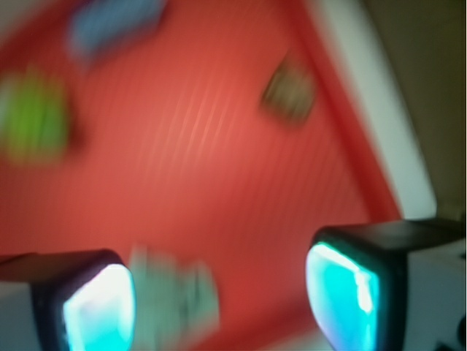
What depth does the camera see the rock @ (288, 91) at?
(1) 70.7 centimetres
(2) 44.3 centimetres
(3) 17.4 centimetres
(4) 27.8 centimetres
3

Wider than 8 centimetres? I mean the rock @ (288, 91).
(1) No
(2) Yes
1

